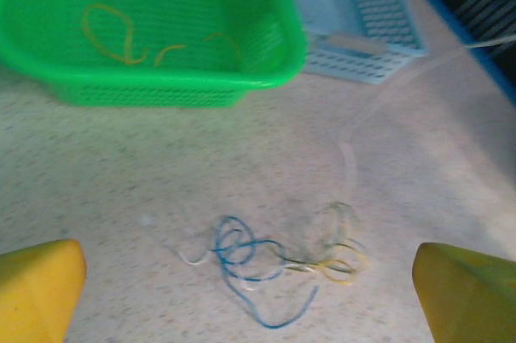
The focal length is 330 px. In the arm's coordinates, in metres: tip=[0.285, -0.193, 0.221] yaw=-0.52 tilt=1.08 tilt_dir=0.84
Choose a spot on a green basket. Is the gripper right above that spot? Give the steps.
Green basket: at (204, 0)
Going straight down, the gripper lands at: (154, 314)
Gap right in the picture: about 0.008 m
Gap up in the picture: about 0.367 m
Picture right, in the arm's axes = (cos(yaw), sin(yaw)) = (cos(-0.52), sin(-0.52)) = (0.868, -0.497)
Picture up, in the arm's axes = (-sin(yaw), cos(yaw)) = (0.497, 0.868)
Move = gap right * picture right + gap up * picture up = 0.008 * (0.868, -0.497) + 0.367 * (0.497, 0.868) = (0.189, 0.315) m
Goal = tip + move = (0.285, -0.193) + (0.189, 0.315) = (0.474, 0.122) m
Distance to move = sqrt(0.189^2 + 0.315^2) = 0.367 m
Lined up (within 0.02 m)? 0.367 >= 0.02, so no
